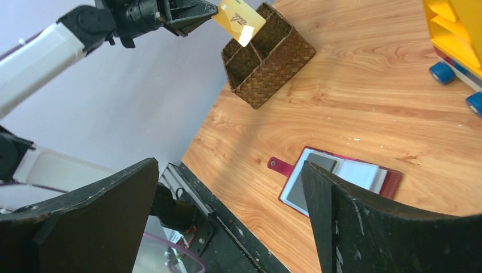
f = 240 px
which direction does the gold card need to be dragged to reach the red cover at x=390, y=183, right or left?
right
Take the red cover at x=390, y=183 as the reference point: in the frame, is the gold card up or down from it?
up
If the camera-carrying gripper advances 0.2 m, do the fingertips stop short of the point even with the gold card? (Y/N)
Y
